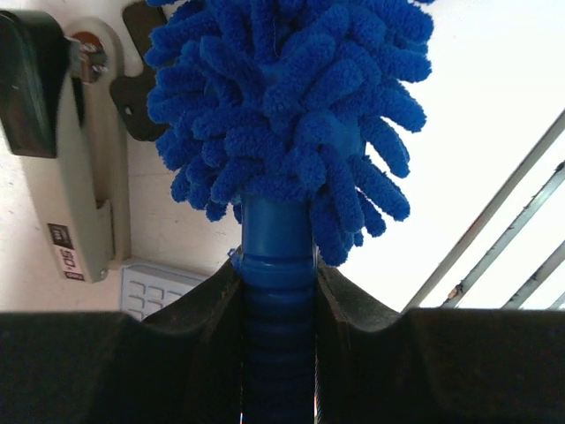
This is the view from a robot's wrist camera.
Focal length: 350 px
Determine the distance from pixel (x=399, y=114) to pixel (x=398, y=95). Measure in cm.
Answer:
0.5 cm
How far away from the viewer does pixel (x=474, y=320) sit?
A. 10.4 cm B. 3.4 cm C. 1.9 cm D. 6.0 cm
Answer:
B
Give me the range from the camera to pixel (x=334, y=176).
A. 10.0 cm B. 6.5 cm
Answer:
A
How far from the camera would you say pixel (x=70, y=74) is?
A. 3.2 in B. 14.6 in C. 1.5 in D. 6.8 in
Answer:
D
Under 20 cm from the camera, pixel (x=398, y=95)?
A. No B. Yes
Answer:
B
